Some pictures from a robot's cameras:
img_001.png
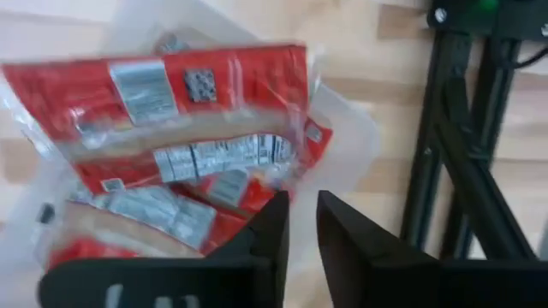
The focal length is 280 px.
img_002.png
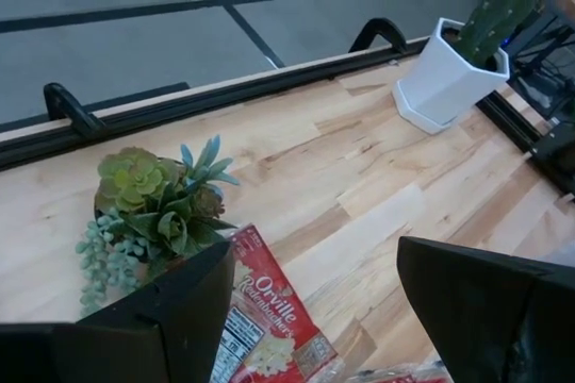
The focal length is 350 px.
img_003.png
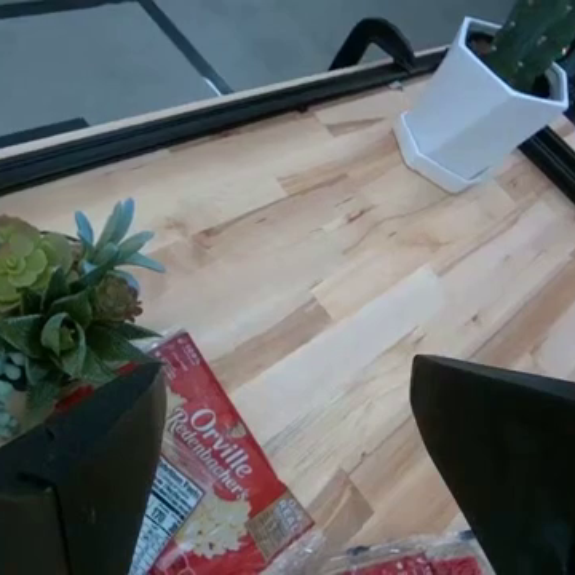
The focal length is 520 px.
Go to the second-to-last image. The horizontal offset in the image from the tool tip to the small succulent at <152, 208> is 119 millimetres to the left.
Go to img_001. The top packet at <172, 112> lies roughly 94 millimetres from the fingertips.
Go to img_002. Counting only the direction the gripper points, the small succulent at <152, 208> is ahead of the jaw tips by 165 millimetres.
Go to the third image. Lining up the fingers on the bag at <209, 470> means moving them 29 millimetres to the left and 162 millimetres down.
